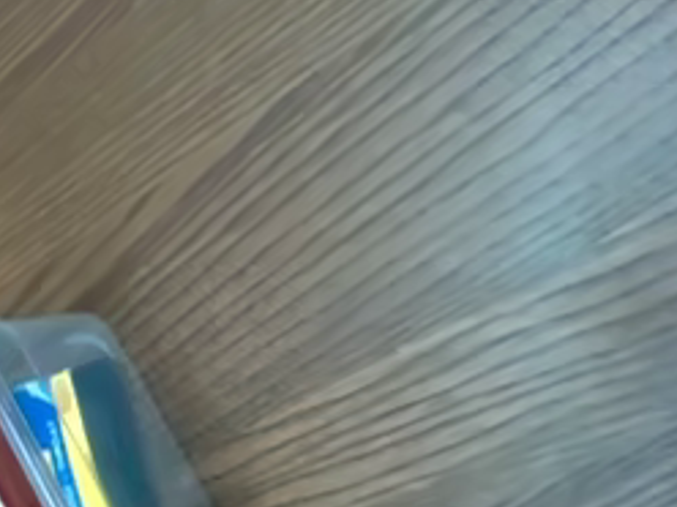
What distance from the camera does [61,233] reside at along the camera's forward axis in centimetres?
43.7

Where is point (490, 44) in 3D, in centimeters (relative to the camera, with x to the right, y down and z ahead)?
(5.9, -8.3, 35.1)

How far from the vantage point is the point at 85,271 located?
433 mm

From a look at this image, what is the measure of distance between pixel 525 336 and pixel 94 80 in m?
0.236

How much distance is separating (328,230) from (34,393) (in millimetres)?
146

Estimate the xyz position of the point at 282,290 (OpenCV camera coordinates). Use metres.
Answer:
(-0.025, 0.016, 0.393)

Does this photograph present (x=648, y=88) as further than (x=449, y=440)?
No

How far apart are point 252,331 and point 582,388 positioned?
0.144 m

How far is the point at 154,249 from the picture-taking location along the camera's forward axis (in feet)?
1.369

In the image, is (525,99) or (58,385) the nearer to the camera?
(525,99)

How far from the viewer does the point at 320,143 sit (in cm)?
38.1

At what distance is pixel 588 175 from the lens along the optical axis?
0.340 metres

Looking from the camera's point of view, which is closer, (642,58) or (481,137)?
(642,58)

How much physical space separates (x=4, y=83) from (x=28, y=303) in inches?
4.51

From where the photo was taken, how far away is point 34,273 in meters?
0.446

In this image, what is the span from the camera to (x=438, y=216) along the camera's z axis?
363 millimetres

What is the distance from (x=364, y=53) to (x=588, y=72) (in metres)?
0.091

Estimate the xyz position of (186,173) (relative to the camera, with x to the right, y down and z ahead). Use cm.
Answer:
(-7.1, -3.8, 40.8)

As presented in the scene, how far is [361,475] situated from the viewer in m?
0.385

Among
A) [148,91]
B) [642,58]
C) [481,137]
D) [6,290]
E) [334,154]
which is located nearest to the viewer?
[642,58]

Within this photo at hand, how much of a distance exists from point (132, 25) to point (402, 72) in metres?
0.137

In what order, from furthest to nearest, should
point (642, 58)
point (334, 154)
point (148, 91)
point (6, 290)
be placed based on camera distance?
point (6, 290) > point (148, 91) > point (334, 154) > point (642, 58)

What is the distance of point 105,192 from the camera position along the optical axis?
16.75 inches
